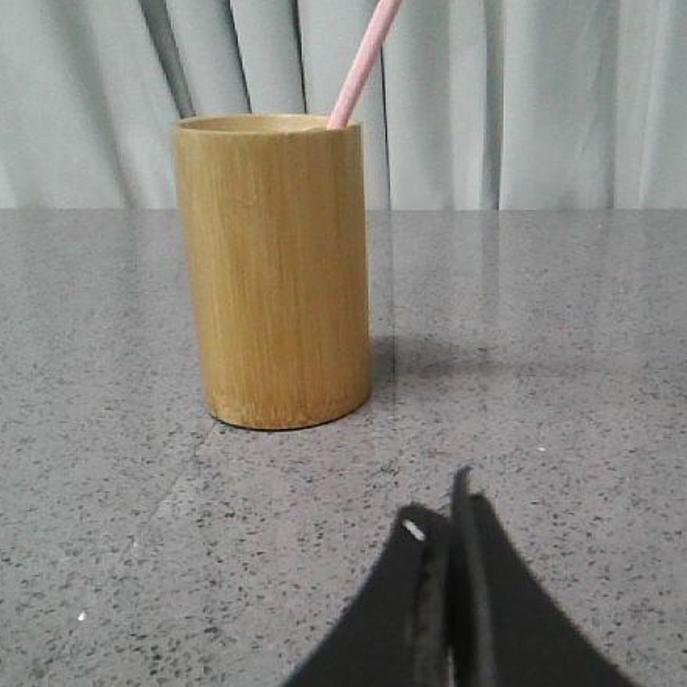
You point straight at the chopstick at (366, 59) after moving 1.2 in left and 2.8 in up.
To reach the holder at (271, 274), the hand has to go left.
Ignoring sideways offset, the holder at (271, 274) is ahead of the fingertips along the approach axis by 8.3 in.
